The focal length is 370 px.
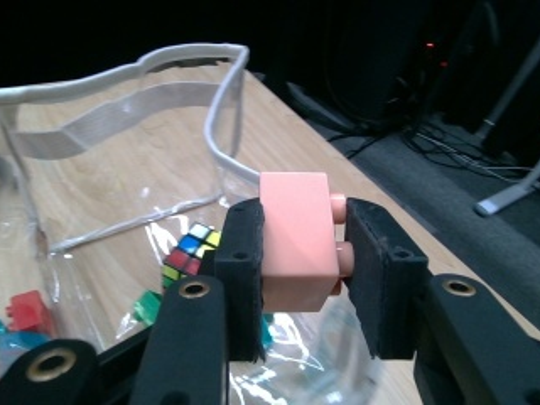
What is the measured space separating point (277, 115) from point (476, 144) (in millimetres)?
1814

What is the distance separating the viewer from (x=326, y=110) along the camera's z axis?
1.842m

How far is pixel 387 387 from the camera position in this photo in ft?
1.082

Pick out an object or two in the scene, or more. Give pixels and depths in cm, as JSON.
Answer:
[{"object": "pink brick", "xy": [297, 242], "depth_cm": 9.5}, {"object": "colour cube", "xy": [188, 253], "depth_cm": 32.1}]

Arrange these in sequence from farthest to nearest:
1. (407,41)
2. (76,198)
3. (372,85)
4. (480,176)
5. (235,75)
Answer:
(480,176), (372,85), (407,41), (76,198), (235,75)

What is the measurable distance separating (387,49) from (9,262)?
5.164ft

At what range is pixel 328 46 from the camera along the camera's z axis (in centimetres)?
164.9

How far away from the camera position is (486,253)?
1432 millimetres

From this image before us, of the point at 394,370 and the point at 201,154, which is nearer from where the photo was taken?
the point at 394,370

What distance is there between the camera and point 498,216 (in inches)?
63.31

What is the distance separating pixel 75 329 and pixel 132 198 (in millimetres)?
163

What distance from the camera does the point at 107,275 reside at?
355mm

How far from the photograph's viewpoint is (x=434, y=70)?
1.840m

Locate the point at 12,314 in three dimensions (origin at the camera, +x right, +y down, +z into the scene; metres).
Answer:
(-0.199, 0.087, 0.284)

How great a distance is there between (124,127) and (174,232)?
151 millimetres

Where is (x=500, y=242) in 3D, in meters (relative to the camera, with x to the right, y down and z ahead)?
(0.950, 0.163, 1.498)

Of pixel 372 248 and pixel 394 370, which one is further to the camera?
pixel 394 370

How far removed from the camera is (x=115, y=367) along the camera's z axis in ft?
0.200
